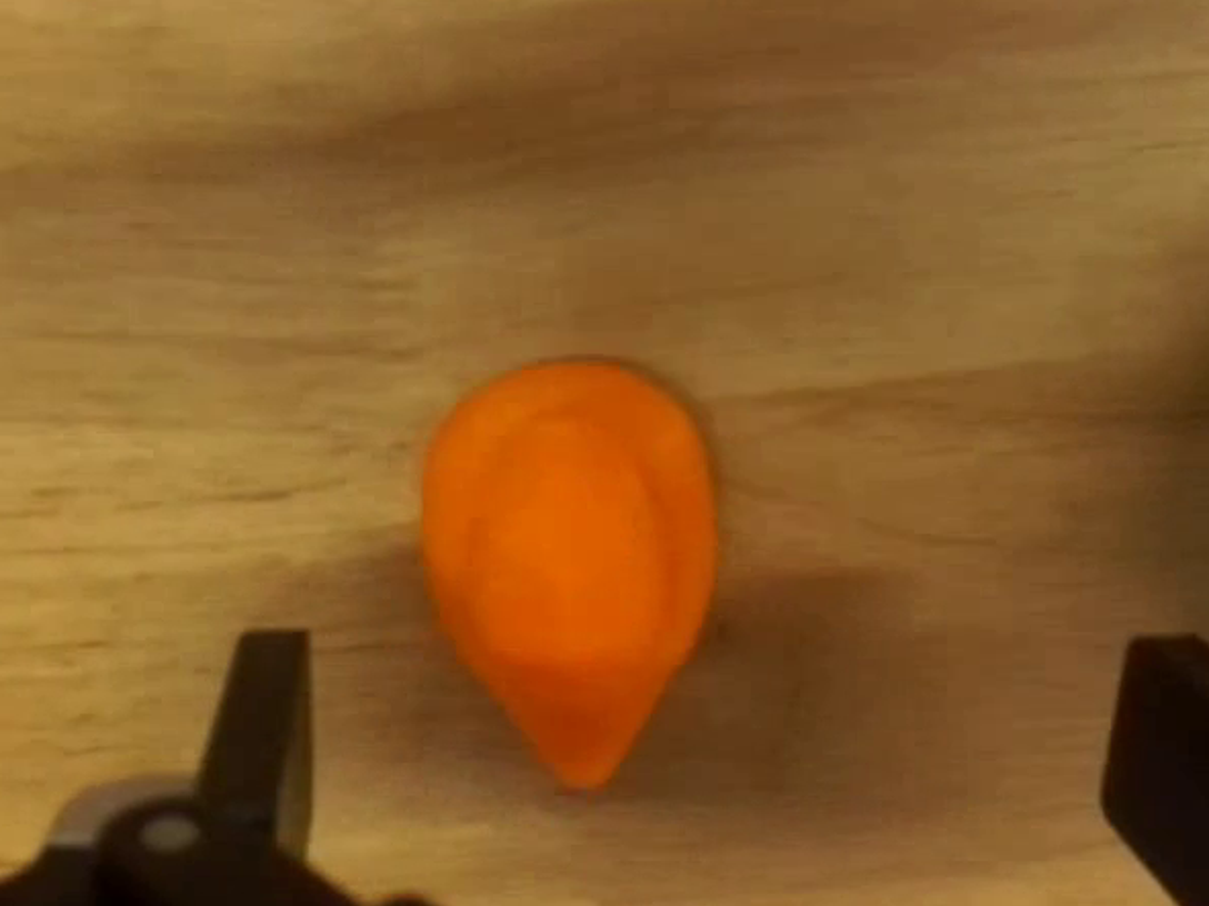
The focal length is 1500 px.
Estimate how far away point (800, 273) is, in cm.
19.1
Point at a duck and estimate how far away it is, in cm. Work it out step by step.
Pixel: (573, 559)
Opposite edges: (569, 360), (569, 790)
Apparent span = 790 - 360 = 430 px
Real span ~ 5.5 cm
Depth = focal length * real span / apparent span = 1500 * 5.5 / 430 = 19.2 cm
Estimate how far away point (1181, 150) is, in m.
0.183
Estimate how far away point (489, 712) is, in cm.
21.3
